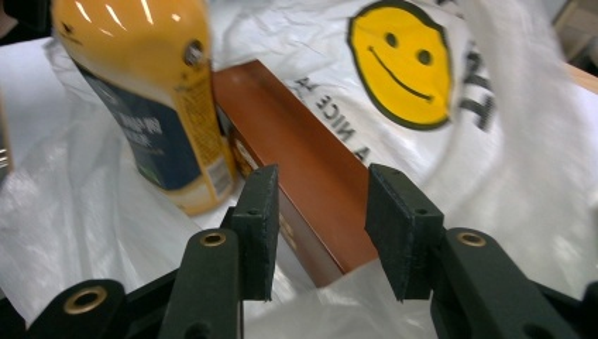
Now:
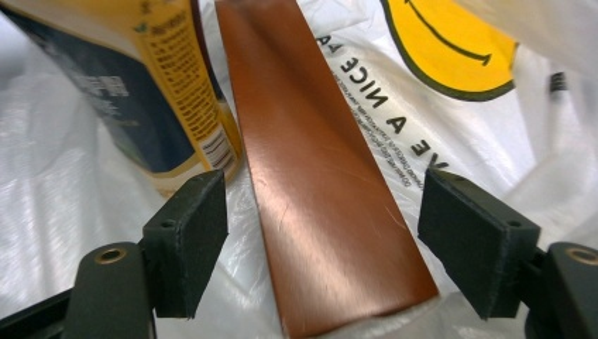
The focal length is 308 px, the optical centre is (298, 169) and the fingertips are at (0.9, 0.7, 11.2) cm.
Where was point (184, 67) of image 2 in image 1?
[202, 113]
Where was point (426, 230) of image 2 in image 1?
[369, 223]
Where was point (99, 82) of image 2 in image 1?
[142, 123]
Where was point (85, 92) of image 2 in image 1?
[127, 129]
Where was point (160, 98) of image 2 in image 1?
[182, 134]
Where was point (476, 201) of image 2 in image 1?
[398, 192]
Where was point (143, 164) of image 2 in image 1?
[159, 184]
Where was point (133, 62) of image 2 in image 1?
[168, 110]
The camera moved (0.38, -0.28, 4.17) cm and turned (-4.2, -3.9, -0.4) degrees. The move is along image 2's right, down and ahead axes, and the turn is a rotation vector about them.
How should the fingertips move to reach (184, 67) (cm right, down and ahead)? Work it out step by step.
Same point in image 1: (202, 113)
Lens distortion: small
With the camera's turn undone = (202, 113) rotated by (4.2, 3.9, 0.4) degrees = (224, 90)
Parallax in x = 224 - 184 = 40 px
Pixels from centre = 224 - 298 = -74 px
Depth = (focal length * move right - pixels from centre * move ahead) / parallax = (308 * 0.38 - (-74) * 4.17) / 40 = (117.04 - (-308.58)) / 40 = 425.62 / 40 = 10.6 cm
Right of the camera = (x - centre x) * depth / focal length = (184 - 298) * 10.6 / 308 = -3.9 cm
Down from the camera = (y - centre y) * depth / focal length = (67 - 169) * 10.6 / 308 = -3.5 cm
Offset = (right, down, depth) - fingertips = (-3.9, -3.5, 10.6) - (0.9, 0.7, 11.2) = (-4.8, -4.2, -0.6) cm
Between the fingers? no
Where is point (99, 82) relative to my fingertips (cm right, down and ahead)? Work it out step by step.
Same point in image 1: (142, 123)
Lens distortion: small
With the camera's turn undone = (142, 123) rotated by (4.2, 3.9, 0.4) degrees = (166, 100)
Parallax in x = 166 - 99 = 67 px
Pixels from centre = 166 - 298 = -132 px
Depth = (focal length * move right - pixels from centre * move ahead) / parallax = (308 * 0.38 - (-132) * 4.17) / 67 = (117.04 - (-550.44)) / 67 = 667.48 / 67 = 10.0 cm
Right of the camera = (x - centre x) * depth / focal length = (99 - 298) * 10.0 / 308 = -6.5 cm
Down from the camera = (y - centre y) * depth / focal length = (82 - 169) * 10.0 / 308 = -2.8 cm
Offset = (right, down, depth) - fingertips = (-6.5, -2.8, 10.0) - (0.9, 0.7, 11.2) = (-7.4, -3.5, -1.2) cm
Between the fingers? no
